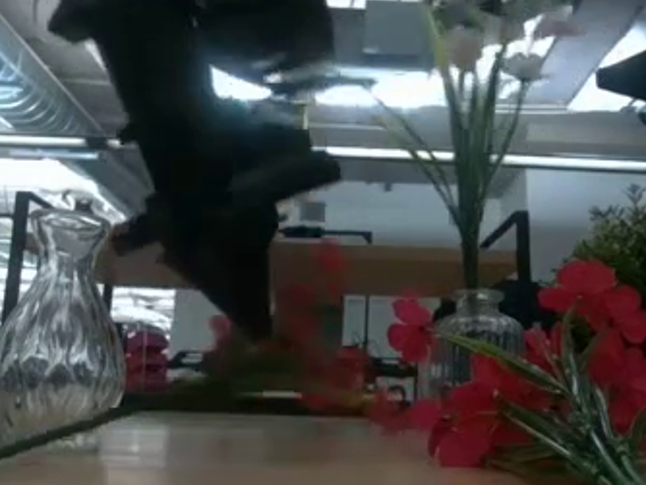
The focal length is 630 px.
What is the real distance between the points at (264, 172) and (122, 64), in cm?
11.6
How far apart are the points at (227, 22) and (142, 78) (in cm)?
5.6
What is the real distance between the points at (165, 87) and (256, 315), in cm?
14.1
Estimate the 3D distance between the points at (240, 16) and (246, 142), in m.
0.068
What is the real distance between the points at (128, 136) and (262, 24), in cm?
10.0
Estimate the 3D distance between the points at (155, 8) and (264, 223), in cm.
12.7
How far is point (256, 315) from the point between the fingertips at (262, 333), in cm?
1.6
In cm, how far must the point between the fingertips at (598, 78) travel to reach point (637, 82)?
2.5
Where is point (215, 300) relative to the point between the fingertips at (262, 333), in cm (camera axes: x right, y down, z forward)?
-2.8, -2.1, -1.1
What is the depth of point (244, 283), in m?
0.384
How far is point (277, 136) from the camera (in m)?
0.398
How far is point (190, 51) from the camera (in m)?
0.354
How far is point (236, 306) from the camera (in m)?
0.387
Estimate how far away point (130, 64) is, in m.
0.344
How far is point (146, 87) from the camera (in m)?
0.346
